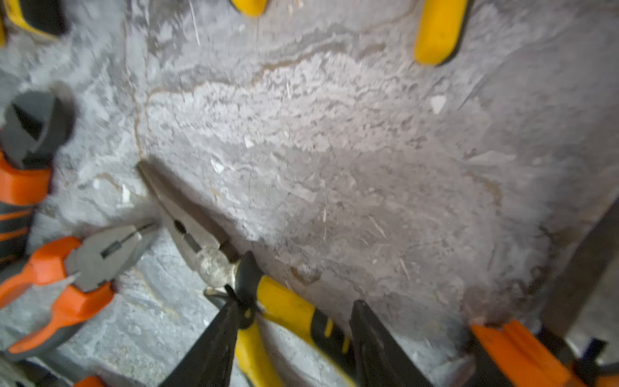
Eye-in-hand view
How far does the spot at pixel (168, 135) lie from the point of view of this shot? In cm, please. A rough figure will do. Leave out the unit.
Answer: 11
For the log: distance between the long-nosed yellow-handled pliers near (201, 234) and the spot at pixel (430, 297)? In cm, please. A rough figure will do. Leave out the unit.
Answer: 11
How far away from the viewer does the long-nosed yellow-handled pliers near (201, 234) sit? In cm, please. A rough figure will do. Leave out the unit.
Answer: 10
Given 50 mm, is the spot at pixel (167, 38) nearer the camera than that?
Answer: No.
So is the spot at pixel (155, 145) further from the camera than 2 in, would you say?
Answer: Yes.
